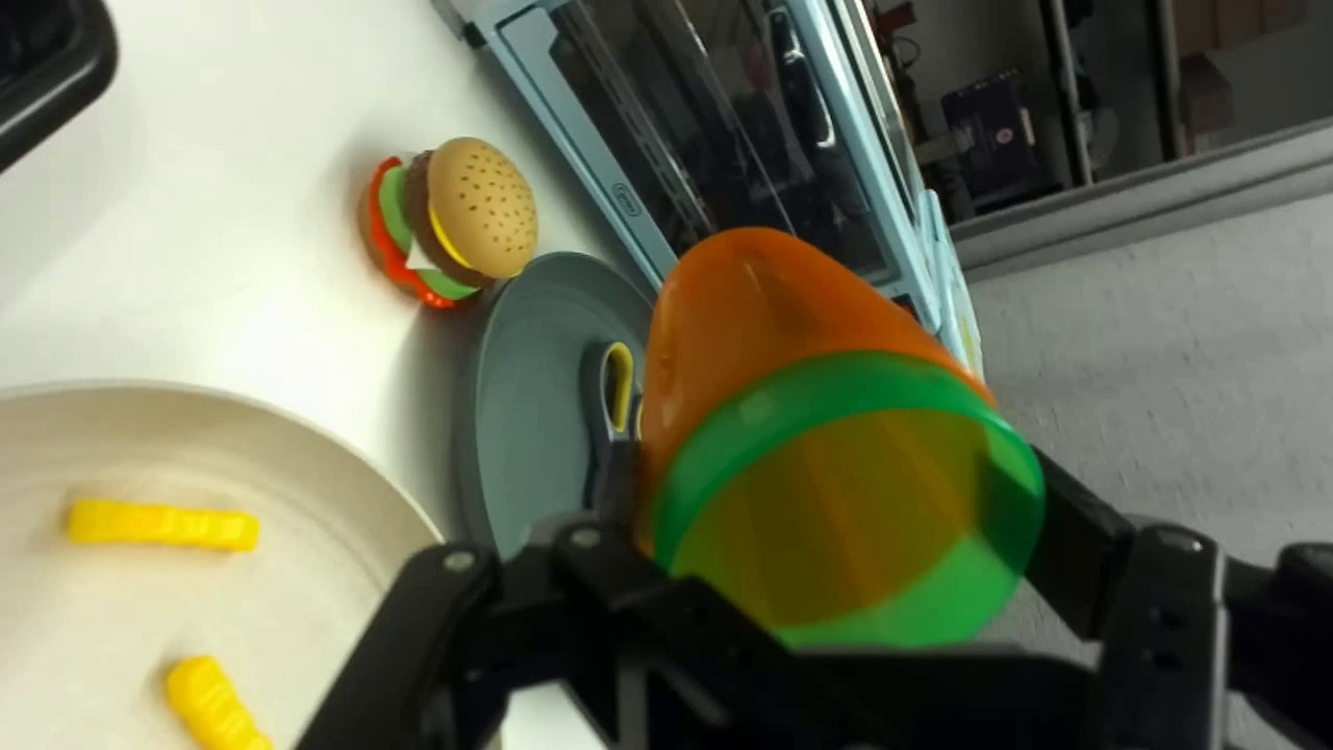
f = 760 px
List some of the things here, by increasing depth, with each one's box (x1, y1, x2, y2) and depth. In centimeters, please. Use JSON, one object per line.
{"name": "beige plate", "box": [0, 385, 438, 750], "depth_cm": 21.1}
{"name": "yellow toy french fry", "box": [68, 499, 259, 552], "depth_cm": 21.2}
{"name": "yellow toy french fry", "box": [166, 656, 273, 750], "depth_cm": 22.7}
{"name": "toy hamburger", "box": [358, 138, 537, 308], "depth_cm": 32.8}
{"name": "gray plate", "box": [455, 253, 652, 557], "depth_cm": 39.1}
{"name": "light blue toaster oven", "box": [434, 0, 982, 375], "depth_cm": 50.1}

